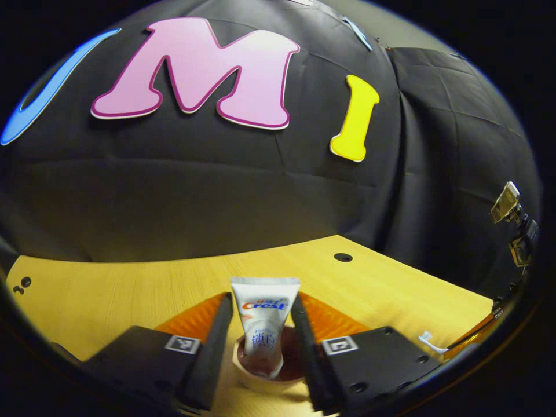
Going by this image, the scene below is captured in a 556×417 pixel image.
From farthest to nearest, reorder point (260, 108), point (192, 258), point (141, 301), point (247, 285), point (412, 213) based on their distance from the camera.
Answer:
point (412, 213)
point (192, 258)
point (260, 108)
point (141, 301)
point (247, 285)

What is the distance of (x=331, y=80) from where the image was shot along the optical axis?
349mm

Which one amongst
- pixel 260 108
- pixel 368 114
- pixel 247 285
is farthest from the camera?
pixel 368 114

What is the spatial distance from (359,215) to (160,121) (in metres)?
0.63

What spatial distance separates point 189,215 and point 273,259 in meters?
0.22

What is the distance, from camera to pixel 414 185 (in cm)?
66.5

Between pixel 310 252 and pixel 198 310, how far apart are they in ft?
1.31

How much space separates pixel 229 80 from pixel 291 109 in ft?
0.47

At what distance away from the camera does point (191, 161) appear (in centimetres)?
27.3

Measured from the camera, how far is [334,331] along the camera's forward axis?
7.5cm

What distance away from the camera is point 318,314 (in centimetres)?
9.8

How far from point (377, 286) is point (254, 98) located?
0.49m

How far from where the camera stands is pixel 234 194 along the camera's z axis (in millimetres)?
339

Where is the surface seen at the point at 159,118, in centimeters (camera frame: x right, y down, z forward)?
(-17.9, -16.1, 21.1)

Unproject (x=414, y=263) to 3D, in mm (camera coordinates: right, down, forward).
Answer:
(680, 298, 689)

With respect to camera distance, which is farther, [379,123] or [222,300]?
[379,123]

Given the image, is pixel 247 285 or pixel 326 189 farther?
pixel 326 189

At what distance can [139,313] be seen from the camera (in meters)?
0.17

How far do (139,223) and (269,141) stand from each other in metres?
0.30

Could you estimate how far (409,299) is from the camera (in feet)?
0.86

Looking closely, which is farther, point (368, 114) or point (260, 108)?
point (368, 114)

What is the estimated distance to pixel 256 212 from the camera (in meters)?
0.38

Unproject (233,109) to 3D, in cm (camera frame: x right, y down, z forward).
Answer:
(-7.2, -19.0, 26.5)
